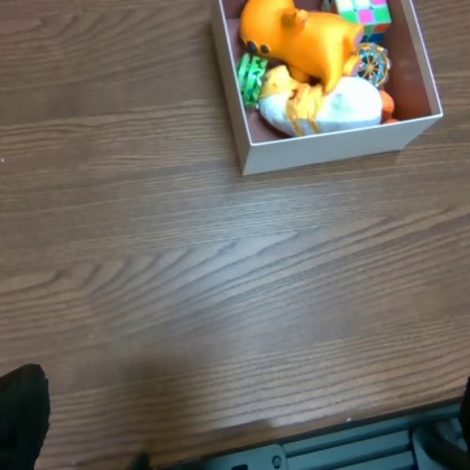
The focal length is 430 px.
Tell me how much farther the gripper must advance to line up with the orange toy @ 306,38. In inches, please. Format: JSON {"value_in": 15.3}
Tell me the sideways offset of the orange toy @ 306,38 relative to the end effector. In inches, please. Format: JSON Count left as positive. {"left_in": -1.9}
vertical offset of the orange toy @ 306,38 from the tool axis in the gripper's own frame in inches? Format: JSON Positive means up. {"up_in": 2.5}
